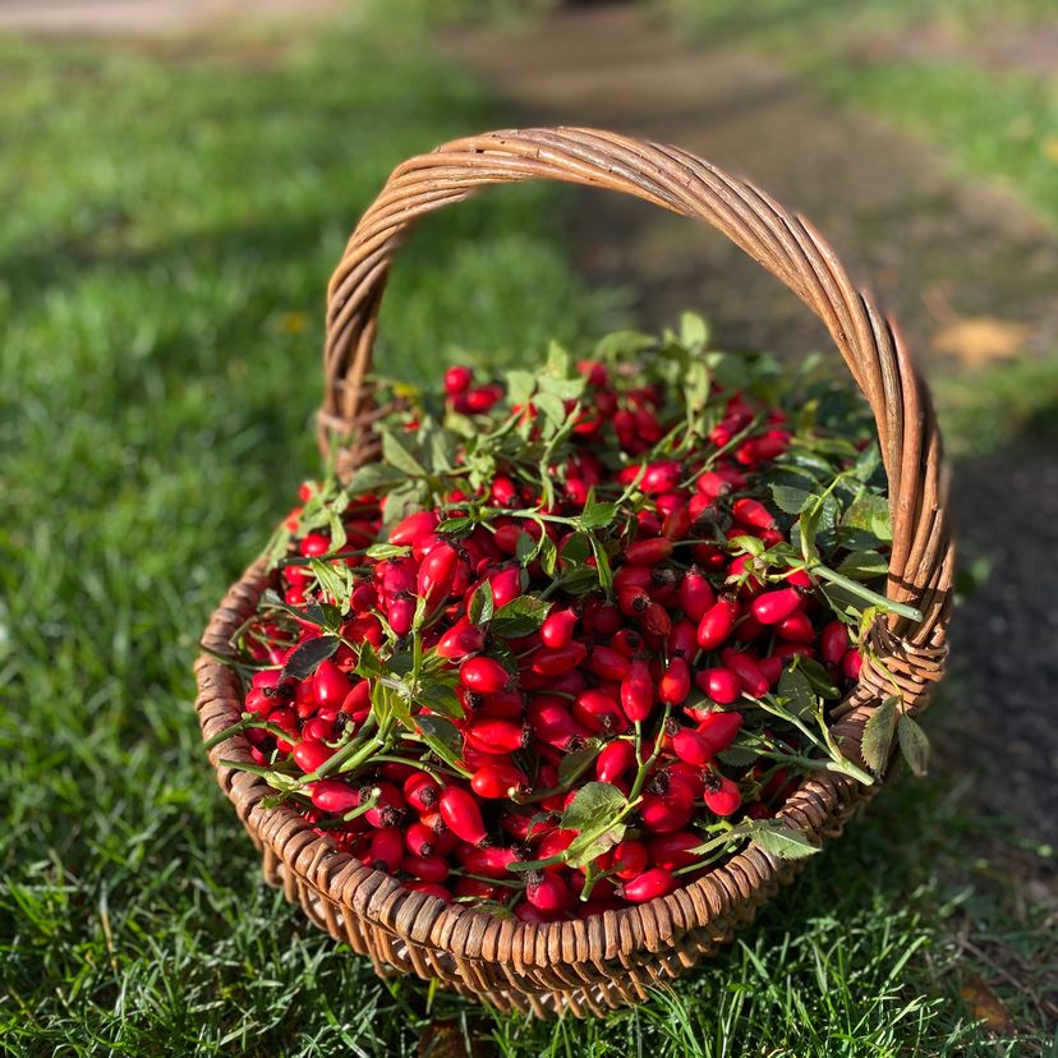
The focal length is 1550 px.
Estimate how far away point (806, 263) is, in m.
0.457
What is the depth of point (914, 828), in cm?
61.9
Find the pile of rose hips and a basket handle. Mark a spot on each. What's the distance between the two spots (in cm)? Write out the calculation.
Pile of rose hips: at (544, 648), depth: about 49.0 cm
Basket handle: at (686, 199), depth: about 46.5 cm
Gap in the image plane: about 14.3 cm
Depth gap = 49.0 - 46.5 = 2.5 cm
Total distance = sqrt(gap in the image plane^2 + depth gap^2) = sqrt(14.3^2 + 2.5^2) = 14.5 cm
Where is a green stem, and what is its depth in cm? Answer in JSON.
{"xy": [864, 592], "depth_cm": 48.2}
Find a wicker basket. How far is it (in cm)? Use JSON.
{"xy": [817, 805], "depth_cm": 48.0}
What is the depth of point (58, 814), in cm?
63.5
